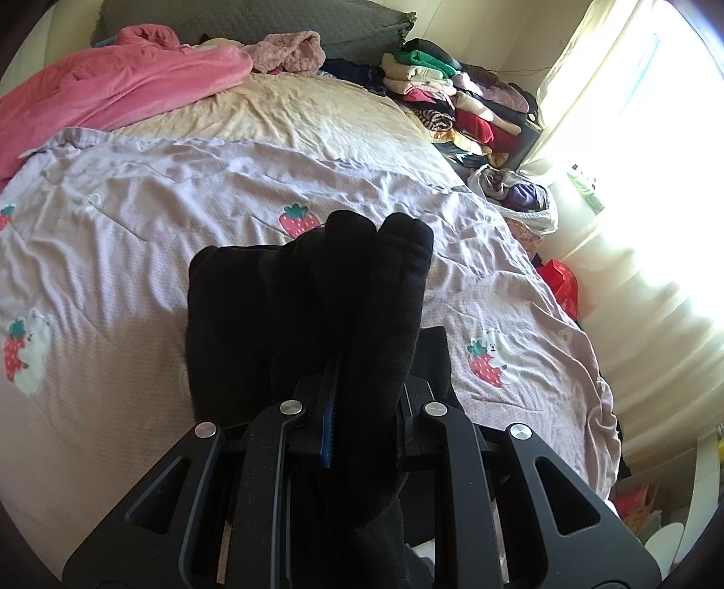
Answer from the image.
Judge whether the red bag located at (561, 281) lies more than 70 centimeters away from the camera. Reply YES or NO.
YES.
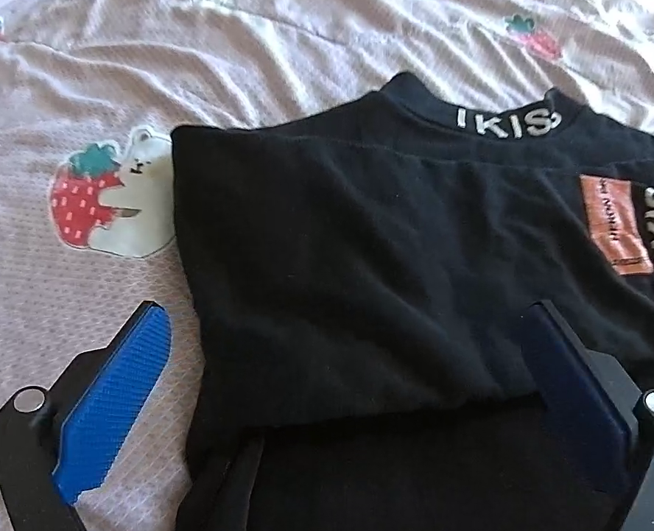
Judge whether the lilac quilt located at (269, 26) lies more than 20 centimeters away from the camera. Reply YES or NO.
YES.
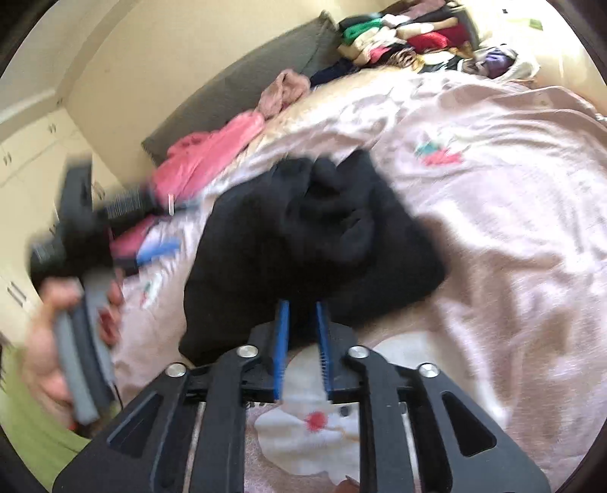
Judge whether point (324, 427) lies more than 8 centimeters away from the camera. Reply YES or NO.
YES.
